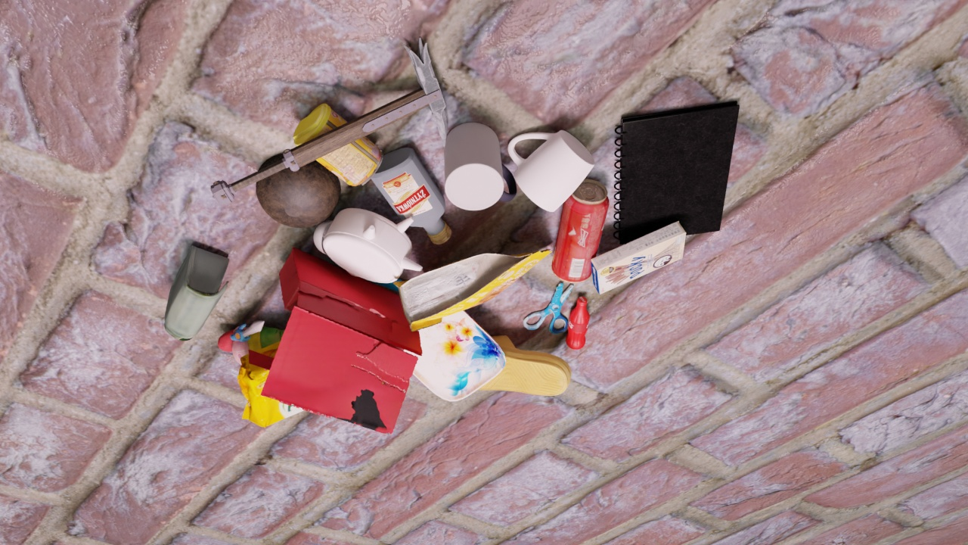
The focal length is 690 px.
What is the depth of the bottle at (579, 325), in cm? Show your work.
Edges: (583, 295), (573, 349)
Real size ≈ 9.8 cm
Size in pixels = √((583 − 573)² + (349 − 295)²) = 55 px
Depth = focal length × real size ÷ size in pixels = 690 × 9.8 ÷ 55 = 122.9 cm
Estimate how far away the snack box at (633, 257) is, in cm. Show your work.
Edges: (592, 275), (686, 235)
Real size ≈ 16.2 cm
Size in pixels = √((686 − 592)² + (275 − 235)²) = 102 px
Depth = focal length × real size ÷ size in pixels = 690 × 16.2 ÷ 102 = 109.6 cm
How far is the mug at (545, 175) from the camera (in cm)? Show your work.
Edges: (514, 137), (573, 192)
Real size ≈ 11.4 cm
Size in pixels = √((573 − 514)² + (192 − 137)²) = 81 px
Depth = focal length × real size ÷ size in pixels = 690 × 11.4 ÷ 81 = 97.1 cm
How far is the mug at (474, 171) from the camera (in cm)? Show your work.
Edges: (475, 122), (475, 211)
Real size ≈ 12.2 cm
Size in pixels = 211 − 122 = 89 px
Depth = focal length × real size ÷ size in pixels = 690 × 12.2 ÷ 89 = 94.6 cm
